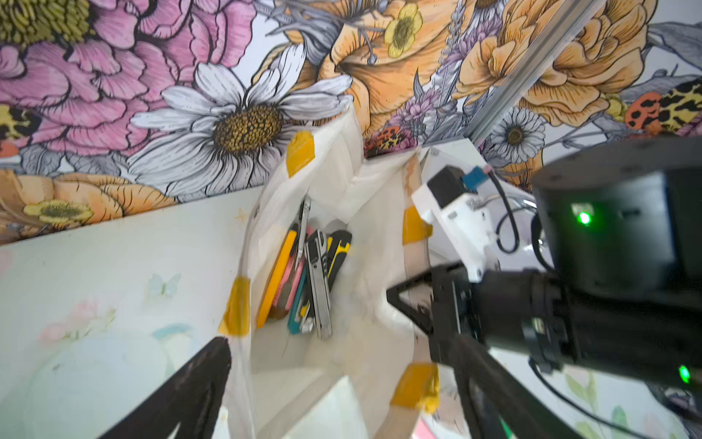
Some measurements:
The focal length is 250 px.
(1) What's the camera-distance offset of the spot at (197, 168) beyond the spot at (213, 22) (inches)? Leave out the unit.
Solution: 5.4
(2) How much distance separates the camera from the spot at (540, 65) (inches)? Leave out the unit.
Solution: 20.0
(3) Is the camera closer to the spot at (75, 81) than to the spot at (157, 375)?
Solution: Yes.
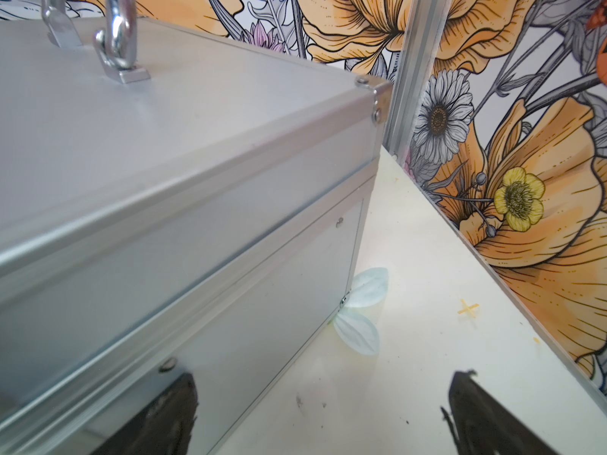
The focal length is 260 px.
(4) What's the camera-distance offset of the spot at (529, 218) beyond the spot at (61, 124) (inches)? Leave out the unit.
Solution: 7.1
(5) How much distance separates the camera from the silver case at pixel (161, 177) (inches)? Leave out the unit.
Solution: 2.7
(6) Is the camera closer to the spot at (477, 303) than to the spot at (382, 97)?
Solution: No.
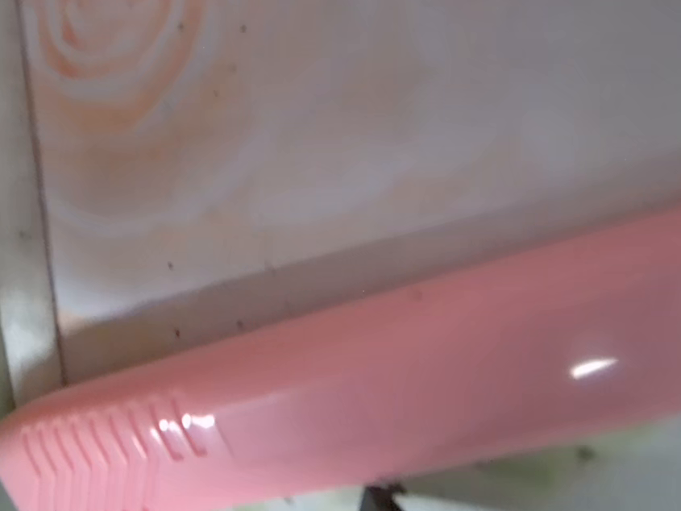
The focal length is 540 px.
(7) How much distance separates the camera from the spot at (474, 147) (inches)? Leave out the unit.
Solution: 3.5
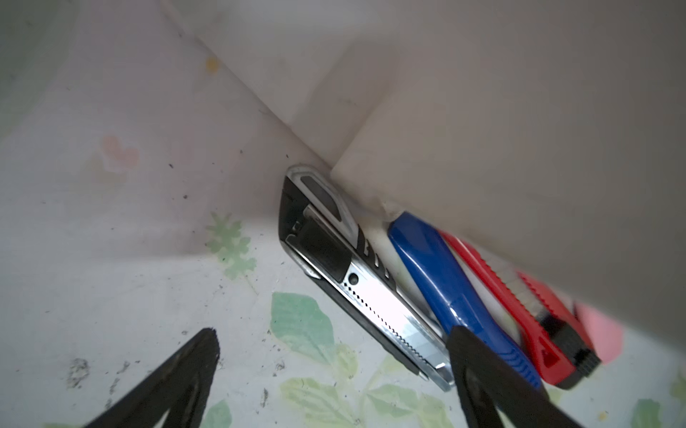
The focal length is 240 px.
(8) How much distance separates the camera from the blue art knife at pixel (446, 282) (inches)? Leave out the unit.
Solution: 5.3
